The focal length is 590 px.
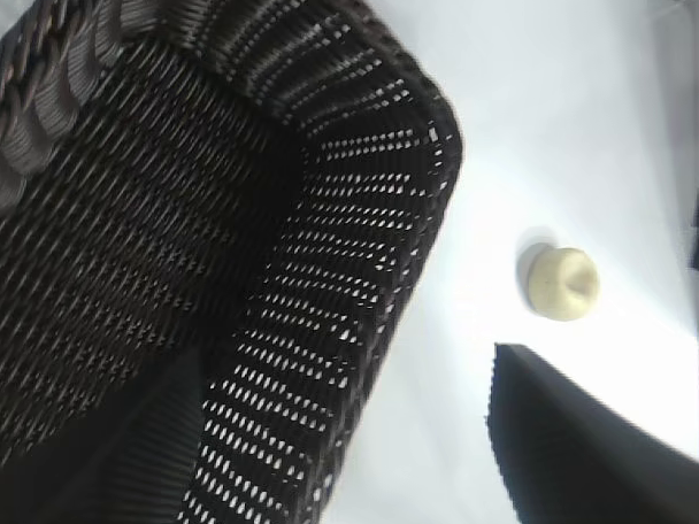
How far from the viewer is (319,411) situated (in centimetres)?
26.2

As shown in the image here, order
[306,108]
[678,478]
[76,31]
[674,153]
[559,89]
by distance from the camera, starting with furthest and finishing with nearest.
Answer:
[674,153] > [559,89] > [306,108] > [76,31] > [678,478]

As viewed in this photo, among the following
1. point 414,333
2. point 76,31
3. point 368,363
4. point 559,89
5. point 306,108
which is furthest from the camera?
point 559,89

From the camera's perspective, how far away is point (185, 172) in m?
0.313

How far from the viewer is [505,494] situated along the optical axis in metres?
0.466

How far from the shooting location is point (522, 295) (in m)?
0.470

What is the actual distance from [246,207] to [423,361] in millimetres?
168

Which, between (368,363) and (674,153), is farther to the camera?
(674,153)

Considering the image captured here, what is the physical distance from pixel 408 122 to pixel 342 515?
0.813 ft

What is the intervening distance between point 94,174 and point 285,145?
0.347 ft

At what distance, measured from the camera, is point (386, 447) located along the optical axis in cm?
39.8

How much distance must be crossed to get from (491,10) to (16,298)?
366 mm

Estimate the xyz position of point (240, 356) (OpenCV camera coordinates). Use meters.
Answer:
(-0.058, 0.050, 0.318)

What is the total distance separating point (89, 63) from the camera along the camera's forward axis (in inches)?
9.64

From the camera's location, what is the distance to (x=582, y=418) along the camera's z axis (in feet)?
0.307

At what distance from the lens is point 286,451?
0.868 ft

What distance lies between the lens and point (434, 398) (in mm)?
422

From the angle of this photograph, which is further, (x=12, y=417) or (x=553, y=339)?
(x=553, y=339)

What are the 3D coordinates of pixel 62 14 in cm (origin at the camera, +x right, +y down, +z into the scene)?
(-9.5, -8.2, 19.6)

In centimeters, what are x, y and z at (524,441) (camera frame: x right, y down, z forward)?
(3.2, 3.3, 11.0)

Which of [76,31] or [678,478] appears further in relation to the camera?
[76,31]

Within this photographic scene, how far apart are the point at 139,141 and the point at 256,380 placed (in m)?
0.134

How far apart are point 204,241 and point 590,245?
35.2cm
